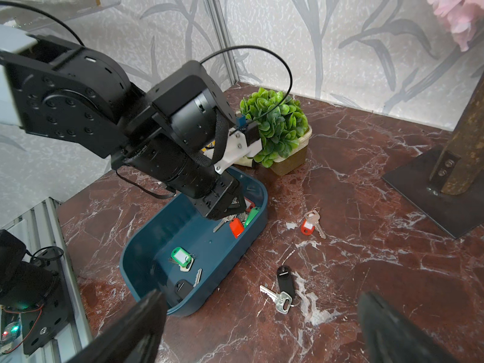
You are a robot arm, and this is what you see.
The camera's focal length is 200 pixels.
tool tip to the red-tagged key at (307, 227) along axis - 9.0 inches
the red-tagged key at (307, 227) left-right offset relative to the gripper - right 3.1 inches
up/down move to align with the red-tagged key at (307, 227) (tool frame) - down 5.5 inches
